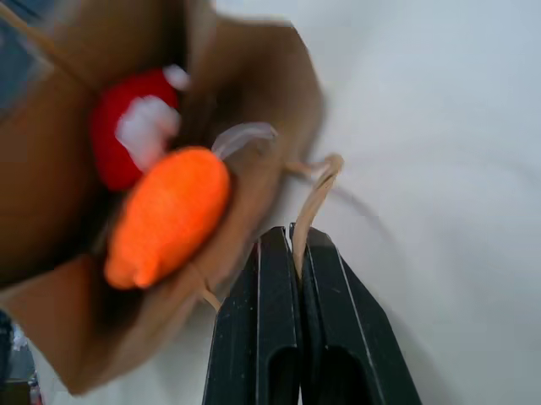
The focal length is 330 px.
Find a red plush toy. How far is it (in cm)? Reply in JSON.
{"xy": [133, 121], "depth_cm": 18.2}
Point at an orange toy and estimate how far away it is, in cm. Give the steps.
Pixel: (175, 207)
Edges: (109, 283), (218, 158)
Apparent size = sqrt((218 - 109)**2 + (283 - 158)**2) = 166 px
Real size ~ 9.0 cm
Distance from the camera = focal length * real size / apparent size = 330 * 9.0 / 166 = 17.9 cm
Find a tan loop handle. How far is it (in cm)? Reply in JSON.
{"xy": [57, 58], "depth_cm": 16.6}
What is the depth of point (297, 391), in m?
0.059
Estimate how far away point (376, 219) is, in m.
0.139
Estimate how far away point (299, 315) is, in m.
0.062
